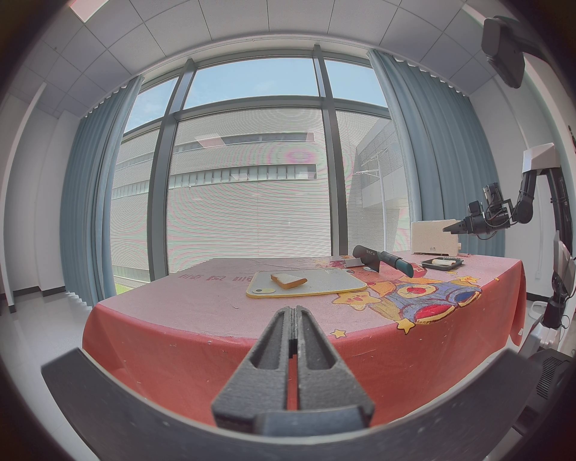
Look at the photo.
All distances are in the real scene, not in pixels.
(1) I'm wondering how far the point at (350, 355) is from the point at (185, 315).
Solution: Roughly 236 millimetres
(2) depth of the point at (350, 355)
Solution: Roughly 145 millimetres
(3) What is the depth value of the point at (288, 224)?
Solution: Roughly 1138 millimetres
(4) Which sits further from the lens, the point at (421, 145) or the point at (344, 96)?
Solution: The point at (344, 96)
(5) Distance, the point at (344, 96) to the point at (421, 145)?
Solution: Roughly 804 millimetres
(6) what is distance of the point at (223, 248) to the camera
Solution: Roughly 1145 millimetres
